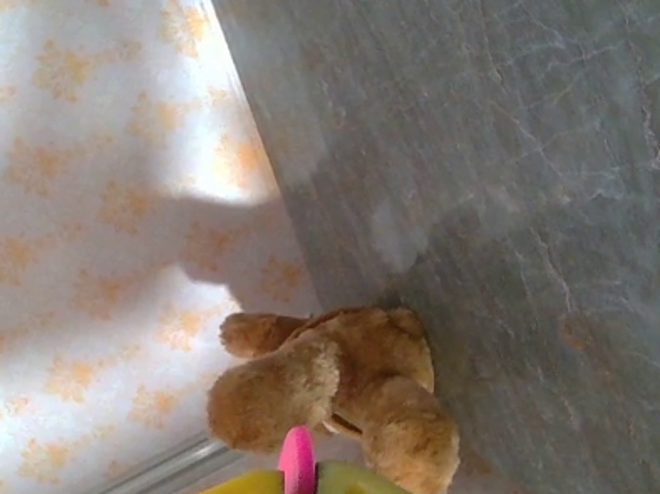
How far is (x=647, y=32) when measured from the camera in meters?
0.22

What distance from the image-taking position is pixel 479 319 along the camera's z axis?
1.365 feet

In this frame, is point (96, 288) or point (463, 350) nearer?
point (463, 350)

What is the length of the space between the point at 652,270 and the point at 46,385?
59.9 cm

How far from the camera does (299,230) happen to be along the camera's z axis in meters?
0.71

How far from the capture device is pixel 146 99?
2.110 feet

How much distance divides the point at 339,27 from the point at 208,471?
20.21 inches

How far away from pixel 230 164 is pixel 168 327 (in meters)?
0.19

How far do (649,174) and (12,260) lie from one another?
0.57 m

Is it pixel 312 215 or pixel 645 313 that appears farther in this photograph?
pixel 312 215

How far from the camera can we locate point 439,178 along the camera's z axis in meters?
0.38

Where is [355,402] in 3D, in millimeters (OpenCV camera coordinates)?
(18, 112, 476)

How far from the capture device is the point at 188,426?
2.433 feet

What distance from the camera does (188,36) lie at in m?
0.65

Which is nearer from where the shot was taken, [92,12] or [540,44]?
[540,44]

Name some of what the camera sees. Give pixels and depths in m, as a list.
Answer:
- teddy bear [342,385]: 0.477 m

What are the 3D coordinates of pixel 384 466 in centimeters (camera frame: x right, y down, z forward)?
(3.3, 13.4, 40.1)

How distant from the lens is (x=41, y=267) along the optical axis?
2.099 feet
